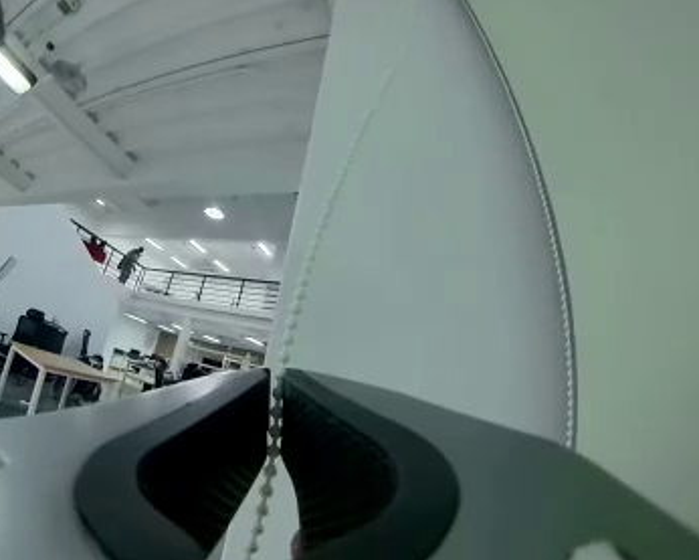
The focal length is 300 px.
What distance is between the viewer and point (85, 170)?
190.3 cm

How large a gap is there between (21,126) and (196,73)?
1895 mm

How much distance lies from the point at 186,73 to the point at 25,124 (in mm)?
1755

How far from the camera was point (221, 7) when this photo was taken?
87.2 centimetres

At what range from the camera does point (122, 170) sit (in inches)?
70.53

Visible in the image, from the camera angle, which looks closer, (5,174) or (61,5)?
(61,5)

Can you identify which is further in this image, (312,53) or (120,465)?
(312,53)

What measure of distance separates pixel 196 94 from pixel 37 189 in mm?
2460

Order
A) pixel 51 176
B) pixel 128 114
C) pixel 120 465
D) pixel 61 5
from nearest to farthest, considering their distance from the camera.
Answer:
pixel 120 465
pixel 61 5
pixel 128 114
pixel 51 176

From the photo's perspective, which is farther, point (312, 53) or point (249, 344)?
point (249, 344)

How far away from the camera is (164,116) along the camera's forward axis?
1.45 m

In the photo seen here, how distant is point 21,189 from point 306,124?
128.88 inches

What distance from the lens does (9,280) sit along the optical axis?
2.52m

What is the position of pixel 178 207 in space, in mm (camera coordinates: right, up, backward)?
(-2155, 894, -3382)

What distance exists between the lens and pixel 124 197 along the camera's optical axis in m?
1.95

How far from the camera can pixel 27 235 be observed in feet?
8.75

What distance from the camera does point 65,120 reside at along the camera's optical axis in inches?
48.94

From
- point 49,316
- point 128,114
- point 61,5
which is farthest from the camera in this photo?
point 49,316

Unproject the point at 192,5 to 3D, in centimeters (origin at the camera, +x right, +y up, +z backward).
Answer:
(-60.9, 114.7, -84.4)

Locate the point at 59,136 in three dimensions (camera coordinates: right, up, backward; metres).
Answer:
(-2.231, 1.067, -1.523)

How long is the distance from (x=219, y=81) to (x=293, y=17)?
54.3 cm

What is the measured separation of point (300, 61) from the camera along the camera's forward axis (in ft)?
3.79

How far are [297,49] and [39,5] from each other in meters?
1.40
